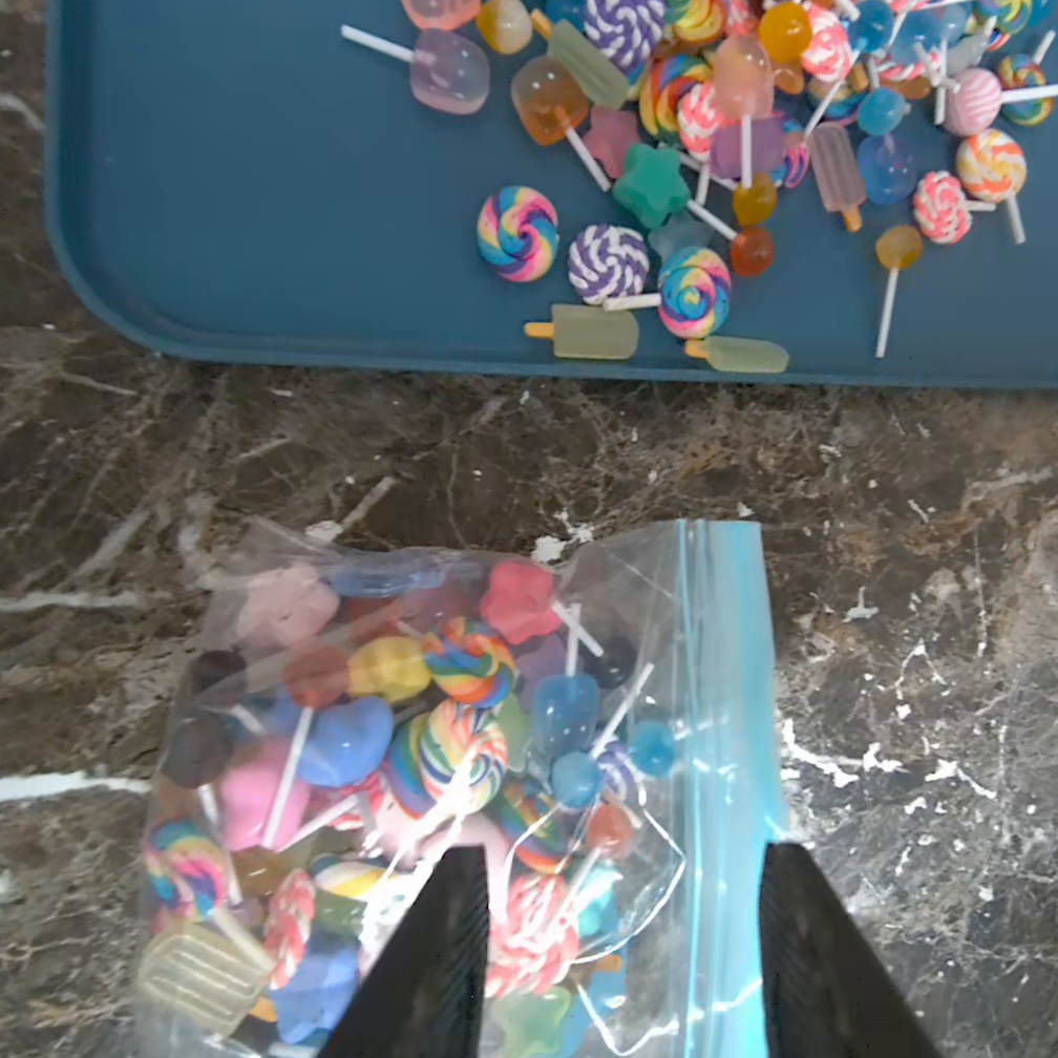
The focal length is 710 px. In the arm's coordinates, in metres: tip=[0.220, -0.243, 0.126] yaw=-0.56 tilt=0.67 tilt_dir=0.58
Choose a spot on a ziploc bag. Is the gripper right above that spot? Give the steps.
Ziploc bag: at (449, 766)
Spot straight below the gripper: (503, 743)
Offset right in the picture ≈ -0.014 m
Offset up in the picture ≈ -0.004 m
Picture right, in the arm's axes = (cos(yaw), sin(yaw)) = (cos(-0.56), sin(-0.56)) = (0.847, -0.531)
Picture up, in the arm's axes = (-sin(yaw), cos(yaw)) = (0.531, 0.847)
Move = offset right × picture right + offset up × picture up = -0.014 × (0.847, -0.531) + (-0.004) × (0.531, 0.847) = (-0.014, 0.004) m
Goal = tip + move = (0.220, -0.243) + (-0.014, 0.004) = (0.206, -0.239) m
Length of the move = √((-0.014)² + 0.004²) = 0.015 m
Lined up (within 0.02 m)? 0.015 < 0.02, so yes
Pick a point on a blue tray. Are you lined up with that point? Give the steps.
Blue tray: at (223, 185)
Spot straight below the gripper: (503, 743)
Offset right in the picture ≈ -0.076 m
Offset up in the picture ≈ 0.139 m
Picture right, in the arm's axes = (cos(yaw), sin(yaw)) = (cos(-0.56), sin(-0.56)) = (0.847, -0.531)
Picture up, in the arm's axes = (-sin(yaw), cos(yaw)) = (0.531, 0.847)
Move = offset right × picture right + offset up × picture up = -0.076 × (0.847, -0.531) + 0.139 × (0.531, 0.847) = (0.009, 0.158) m
Goal = tip + move = (0.220, -0.243) + (0.009, 0.158) = (0.229, -0.085) m
Length of the move = √(0.009² + 0.158²) = 0.158 m
Lined up (within 0.02 m)? 0.158 ≥ 0.02, so no
